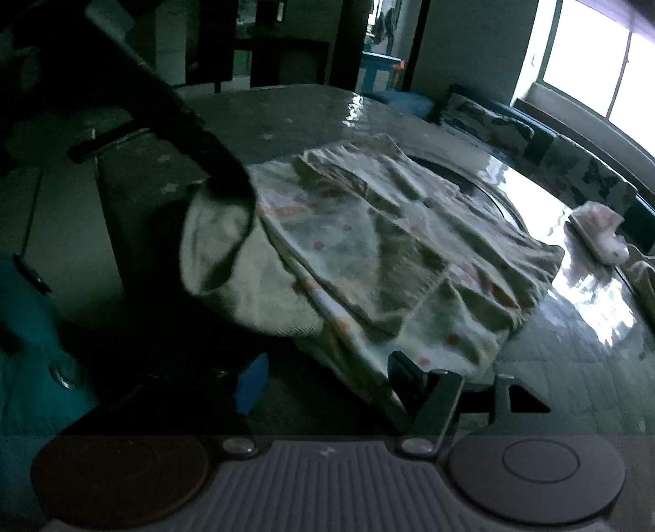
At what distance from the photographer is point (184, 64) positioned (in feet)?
10.215

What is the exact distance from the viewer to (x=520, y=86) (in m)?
1.437

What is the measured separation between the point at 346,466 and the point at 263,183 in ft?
0.911

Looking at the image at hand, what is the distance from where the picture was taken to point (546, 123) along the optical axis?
1471 mm

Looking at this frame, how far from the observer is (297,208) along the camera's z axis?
0.255 m

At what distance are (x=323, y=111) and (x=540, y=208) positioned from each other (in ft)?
1.498

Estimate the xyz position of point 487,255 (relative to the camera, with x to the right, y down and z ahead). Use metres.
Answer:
(0.163, -0.028, 0.280)

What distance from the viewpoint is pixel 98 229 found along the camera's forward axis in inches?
9.39

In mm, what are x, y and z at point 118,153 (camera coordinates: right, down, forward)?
(-318, -198, 352)

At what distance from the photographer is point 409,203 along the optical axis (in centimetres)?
31.8

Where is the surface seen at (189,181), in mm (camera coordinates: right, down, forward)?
(-156, -114, 305)

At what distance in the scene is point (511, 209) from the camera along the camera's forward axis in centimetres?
38.3

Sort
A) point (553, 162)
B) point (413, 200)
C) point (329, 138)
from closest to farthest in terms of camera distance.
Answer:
point (413, 200)
point (329, 138)
point (553, 162)

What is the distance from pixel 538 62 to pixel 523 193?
7.542ft

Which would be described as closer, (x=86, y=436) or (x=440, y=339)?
(x=86, y=436)

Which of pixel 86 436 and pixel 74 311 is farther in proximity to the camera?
pixel 74 311

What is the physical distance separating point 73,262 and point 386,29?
441.7cm

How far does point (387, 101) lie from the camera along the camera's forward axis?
135.8 cm

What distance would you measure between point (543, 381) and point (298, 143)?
41.6 centimetres

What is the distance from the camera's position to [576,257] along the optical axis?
0.332 metres

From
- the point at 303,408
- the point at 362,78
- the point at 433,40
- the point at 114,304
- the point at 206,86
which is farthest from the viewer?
the point at 206,86

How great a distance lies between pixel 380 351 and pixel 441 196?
0.257 m

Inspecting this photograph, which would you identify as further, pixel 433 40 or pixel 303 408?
pixel 433 40
